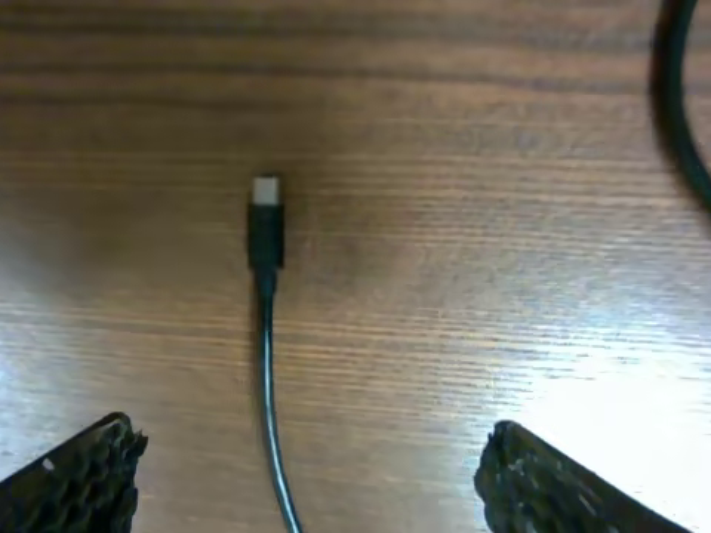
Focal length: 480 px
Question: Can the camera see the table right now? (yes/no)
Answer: yes

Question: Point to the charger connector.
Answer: 265,234

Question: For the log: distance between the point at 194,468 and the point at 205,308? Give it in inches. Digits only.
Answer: 2.3

